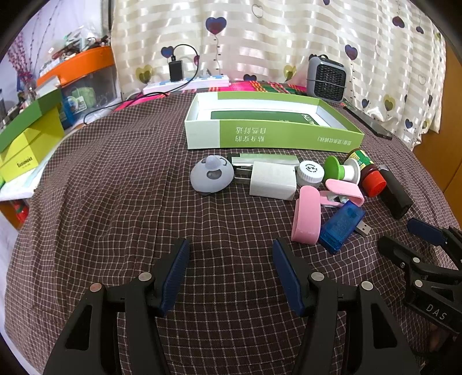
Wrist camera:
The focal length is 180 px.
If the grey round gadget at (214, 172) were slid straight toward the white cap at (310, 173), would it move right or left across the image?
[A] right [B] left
A
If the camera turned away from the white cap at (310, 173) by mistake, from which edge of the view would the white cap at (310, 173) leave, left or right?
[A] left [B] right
B
